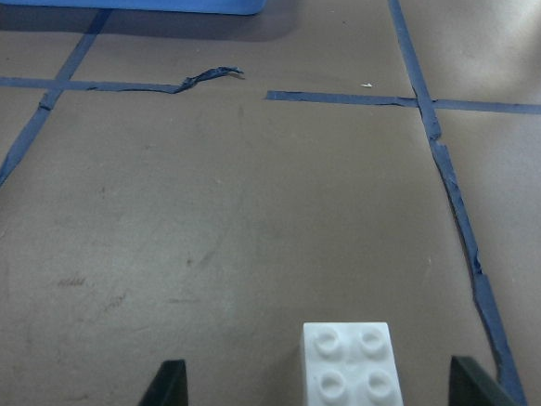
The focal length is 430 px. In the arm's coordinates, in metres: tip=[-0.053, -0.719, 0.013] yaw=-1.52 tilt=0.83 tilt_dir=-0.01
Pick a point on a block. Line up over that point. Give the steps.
Block: pixel (351, 385)
Where the gripper would land: (316, 372)
Error right in the image ≈ 0.009 m
Error up in the image ≈ -0.009 m
Image right, in the arm's axes = (cos(yaw), sin(yaw)) = (cos(-1.52), sin(-1.52)) = (0.051, -0.999)
Image up, in the arm's axes = (-sin(yaw), cos(yaw)) = (0.999, 0.051)
Move = error right × image right + error up × image up = 0.009 × (0.051, -0.999) + (-0.009) × (0.999, 0.051) = (-0.009, -0.009) m
Target = tip + move = (-0.053, -0.719) + (-0.009, -0.009) = (-0.062, -0.728) m
Length of the move = √((-0.009)² + (-0.009)²) = 0.013 m
Lined up before the move (within 0.02 m)? 0.013 < 0.02, so yes
